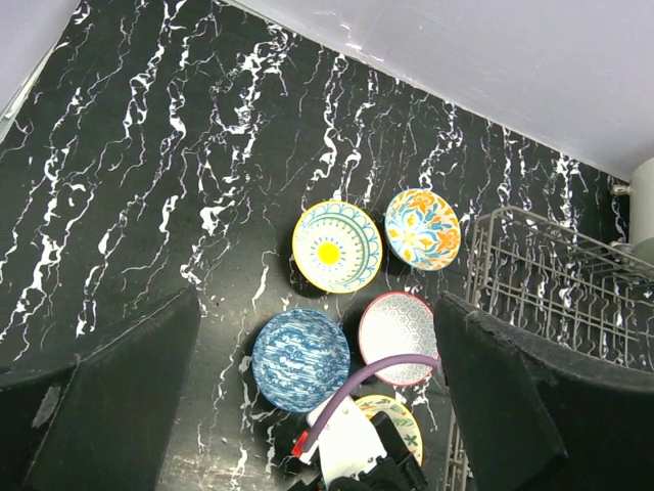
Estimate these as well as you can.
(1) What's the spacing between the jaw tips and the blue bowl near (300, 357)? A rough figure will do.
Solution: 38 centimetres
(2) Along the approach direction, how far must the gripper still advance to reach the blue-dotted bowl near (337, 240)? A rough figure will do.
Solution: 29 centimetres
(3) Based on this wrist cam shot, is the blue-dotted bowl near (337, 240) left of where the TCP is now?
Solution: nope
